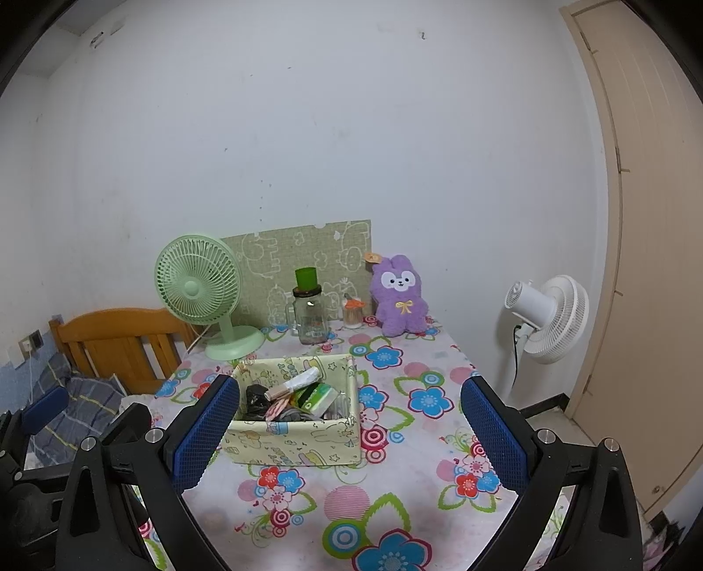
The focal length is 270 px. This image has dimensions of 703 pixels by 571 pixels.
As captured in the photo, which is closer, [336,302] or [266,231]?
[266,231]

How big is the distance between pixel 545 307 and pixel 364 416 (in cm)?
63.0

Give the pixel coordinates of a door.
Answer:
[650, 263]

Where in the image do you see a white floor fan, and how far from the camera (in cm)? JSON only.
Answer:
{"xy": [546, 318], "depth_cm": 66.0}

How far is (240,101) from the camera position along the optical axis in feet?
1.885

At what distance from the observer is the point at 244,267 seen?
0.754m

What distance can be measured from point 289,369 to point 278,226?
441mm

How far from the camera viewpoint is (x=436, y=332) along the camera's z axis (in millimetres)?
680

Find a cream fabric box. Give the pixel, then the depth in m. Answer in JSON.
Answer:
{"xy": [295, 437], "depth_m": 0.306}

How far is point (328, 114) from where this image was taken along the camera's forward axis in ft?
2.026

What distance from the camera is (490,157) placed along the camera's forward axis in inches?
26.81

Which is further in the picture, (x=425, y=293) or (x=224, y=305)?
(x=425, y=293)

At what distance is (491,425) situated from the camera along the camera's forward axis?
0.080 m

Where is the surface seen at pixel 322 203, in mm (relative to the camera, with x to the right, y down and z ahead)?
(-75, -269, 709)

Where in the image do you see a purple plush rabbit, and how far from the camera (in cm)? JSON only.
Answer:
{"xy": [400, 303], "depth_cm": 67.8}

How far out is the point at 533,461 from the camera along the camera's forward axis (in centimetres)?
5.5

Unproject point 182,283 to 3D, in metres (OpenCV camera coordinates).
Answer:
(-0.367, -0.037, 0.513)

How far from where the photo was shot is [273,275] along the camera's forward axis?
769 millimetres

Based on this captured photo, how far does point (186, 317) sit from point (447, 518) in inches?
25.45

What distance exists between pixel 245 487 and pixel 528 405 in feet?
4.456

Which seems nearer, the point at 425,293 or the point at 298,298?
the point at 298,298
